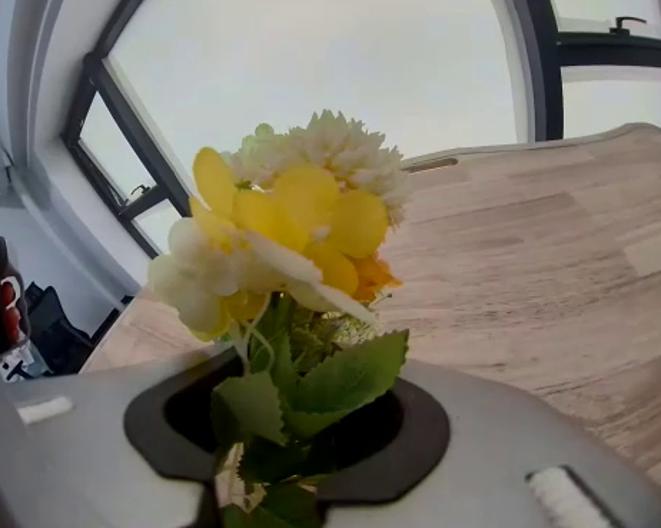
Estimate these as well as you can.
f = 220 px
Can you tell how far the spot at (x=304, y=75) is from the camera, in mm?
579 millimetres.
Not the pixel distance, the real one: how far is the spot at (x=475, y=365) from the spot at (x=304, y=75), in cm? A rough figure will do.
86 centimetres.
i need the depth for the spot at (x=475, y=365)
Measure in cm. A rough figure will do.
16 centimetres.
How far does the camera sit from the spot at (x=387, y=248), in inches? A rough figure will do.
11 inches.
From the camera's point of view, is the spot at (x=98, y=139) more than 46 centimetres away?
Yep.
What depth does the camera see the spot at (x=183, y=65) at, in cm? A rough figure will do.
54 centimetres.
